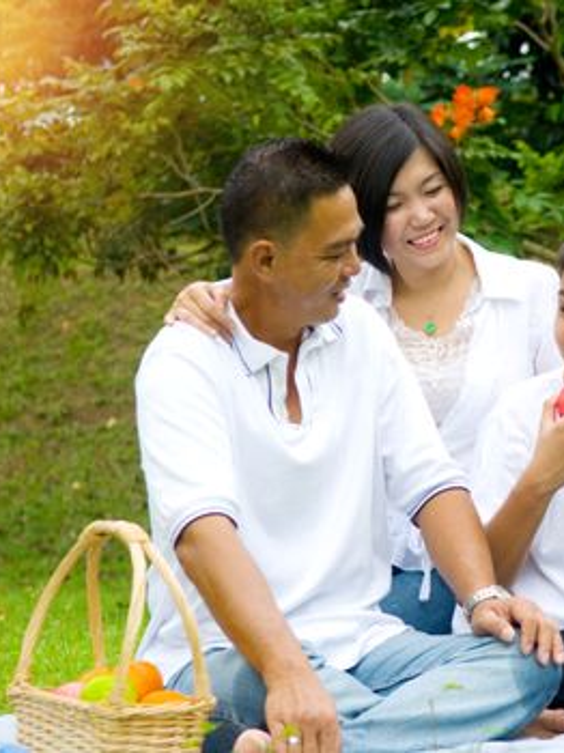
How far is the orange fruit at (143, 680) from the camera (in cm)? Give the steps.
Opposite edges: (137, 660), (149, 694)
True size ~ 7.3 cm
Size in the image = sqrt((149 - 137)**2 + (694 - 660)**2) = 36 px
Focal length ~ 1930 px
Distance from the camera = focal length * true size / size in the image = 1930 * 7.3 / 36 = 391.4 cm
